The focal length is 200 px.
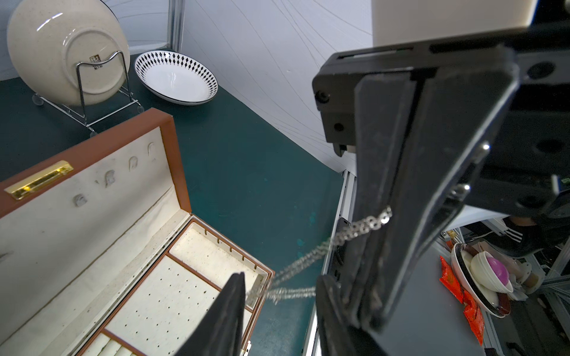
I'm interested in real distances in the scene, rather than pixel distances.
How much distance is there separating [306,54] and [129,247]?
567 mm

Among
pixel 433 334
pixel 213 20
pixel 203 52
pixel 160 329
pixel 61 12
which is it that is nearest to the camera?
pixel 160 329

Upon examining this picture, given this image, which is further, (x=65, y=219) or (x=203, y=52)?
(x=203, y=52)

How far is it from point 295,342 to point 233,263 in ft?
0.567

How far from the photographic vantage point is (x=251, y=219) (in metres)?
0.439

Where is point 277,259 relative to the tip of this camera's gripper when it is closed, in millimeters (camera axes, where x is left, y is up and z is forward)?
(9, -119, 320)

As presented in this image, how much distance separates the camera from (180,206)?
1.067ft

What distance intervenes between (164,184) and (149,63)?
1.472 feet

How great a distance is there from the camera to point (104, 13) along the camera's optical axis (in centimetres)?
32.7

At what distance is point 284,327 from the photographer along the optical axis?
35.2 cm

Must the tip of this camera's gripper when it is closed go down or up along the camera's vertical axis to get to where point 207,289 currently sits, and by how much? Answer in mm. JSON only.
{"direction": "down", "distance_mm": 103}

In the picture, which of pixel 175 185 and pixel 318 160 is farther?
pixel 318 160

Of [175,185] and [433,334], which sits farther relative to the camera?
[433,334]

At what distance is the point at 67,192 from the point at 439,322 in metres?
0.751

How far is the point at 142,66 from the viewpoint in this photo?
20.58 inches

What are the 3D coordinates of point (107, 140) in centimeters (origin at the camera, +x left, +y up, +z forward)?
(15.4, 2.6, 17.5)

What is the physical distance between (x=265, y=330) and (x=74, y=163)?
34.1cm

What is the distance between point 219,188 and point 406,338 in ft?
1.712

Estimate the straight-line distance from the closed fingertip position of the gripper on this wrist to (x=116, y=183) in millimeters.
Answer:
206

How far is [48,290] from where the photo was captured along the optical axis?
180mm

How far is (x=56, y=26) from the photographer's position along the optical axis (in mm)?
277

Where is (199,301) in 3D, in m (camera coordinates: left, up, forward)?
(0.110, -0.162, 0.267)

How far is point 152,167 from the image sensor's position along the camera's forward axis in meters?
0.242

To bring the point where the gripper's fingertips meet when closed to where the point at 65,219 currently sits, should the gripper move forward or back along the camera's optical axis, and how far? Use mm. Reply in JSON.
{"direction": "forward", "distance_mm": 76}

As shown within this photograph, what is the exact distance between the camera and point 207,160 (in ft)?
1.562

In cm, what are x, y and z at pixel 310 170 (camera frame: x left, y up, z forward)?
(-9.1, 0.6, 62.9)

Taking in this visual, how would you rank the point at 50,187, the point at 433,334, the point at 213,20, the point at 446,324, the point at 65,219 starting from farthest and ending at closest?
the point at 213,20 → the point at 446,324 → the point at 433,334 → the point at 65,219 → the point at 50,187
